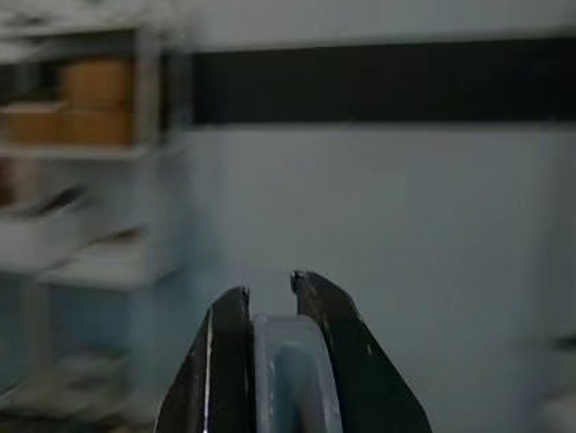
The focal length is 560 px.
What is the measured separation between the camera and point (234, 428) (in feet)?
0.21

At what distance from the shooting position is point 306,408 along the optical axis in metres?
0.07

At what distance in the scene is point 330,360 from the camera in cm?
7.5

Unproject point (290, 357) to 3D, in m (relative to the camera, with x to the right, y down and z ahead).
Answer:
(0.000, 0.019, 0.076)

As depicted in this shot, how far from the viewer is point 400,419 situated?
0.07 metres

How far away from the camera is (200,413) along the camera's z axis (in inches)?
2.63

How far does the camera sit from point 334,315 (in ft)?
0.28

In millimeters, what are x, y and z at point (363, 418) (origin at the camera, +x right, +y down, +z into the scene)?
(9, 25, 69)

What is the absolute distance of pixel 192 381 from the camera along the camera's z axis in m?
0.07

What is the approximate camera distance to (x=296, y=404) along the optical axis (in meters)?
0.07

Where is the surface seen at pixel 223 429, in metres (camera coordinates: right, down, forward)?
(-0.008, 0.025, 0.064)

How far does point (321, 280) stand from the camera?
9.8 cm
